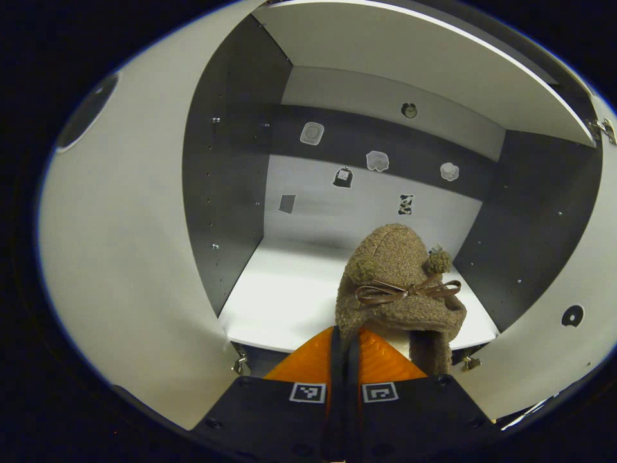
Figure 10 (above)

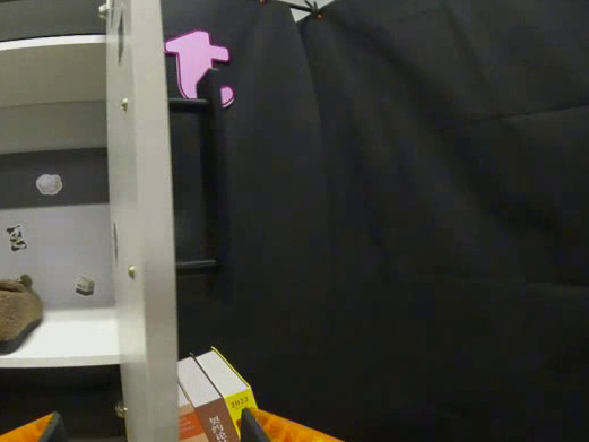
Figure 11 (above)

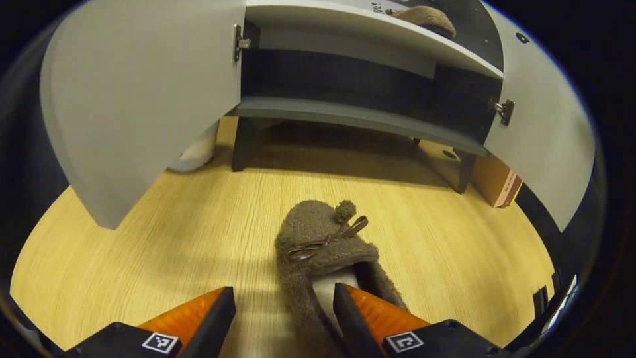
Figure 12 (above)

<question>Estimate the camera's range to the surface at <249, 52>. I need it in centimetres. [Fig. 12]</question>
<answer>27 cm</answer>
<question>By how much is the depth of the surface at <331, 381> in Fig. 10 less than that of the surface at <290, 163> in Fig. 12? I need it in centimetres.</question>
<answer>32 cm</answer>
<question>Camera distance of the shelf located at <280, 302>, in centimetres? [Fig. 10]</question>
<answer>32 cm</answer>
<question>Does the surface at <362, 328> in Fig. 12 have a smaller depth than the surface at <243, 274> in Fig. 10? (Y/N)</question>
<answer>Y</answer>
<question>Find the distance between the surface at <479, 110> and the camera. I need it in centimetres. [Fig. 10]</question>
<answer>25 cm</answer>
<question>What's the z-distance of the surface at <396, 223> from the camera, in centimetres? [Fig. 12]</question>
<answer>29 cm</answer>
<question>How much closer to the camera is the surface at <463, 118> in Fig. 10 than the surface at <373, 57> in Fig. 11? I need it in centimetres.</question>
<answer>77 cm</answer>
